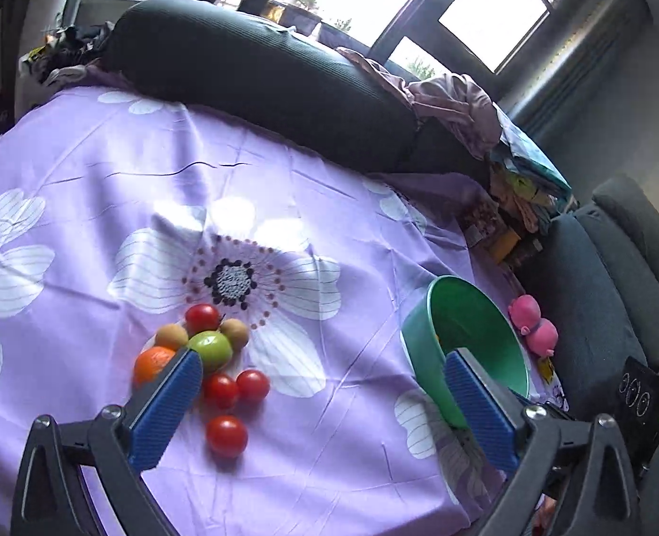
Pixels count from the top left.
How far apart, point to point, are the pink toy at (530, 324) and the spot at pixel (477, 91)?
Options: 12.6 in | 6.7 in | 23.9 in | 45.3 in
23.9 in
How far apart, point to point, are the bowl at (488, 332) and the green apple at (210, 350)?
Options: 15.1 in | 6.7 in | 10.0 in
15.1 in
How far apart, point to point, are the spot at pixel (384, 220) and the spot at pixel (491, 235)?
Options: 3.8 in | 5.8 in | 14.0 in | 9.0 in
14.0 in
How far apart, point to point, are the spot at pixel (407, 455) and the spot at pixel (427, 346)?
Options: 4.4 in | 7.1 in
4.4 in
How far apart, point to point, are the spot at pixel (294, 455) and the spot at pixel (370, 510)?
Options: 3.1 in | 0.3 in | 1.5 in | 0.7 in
3.1 in
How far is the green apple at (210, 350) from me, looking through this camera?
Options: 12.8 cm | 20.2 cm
20.2 cm
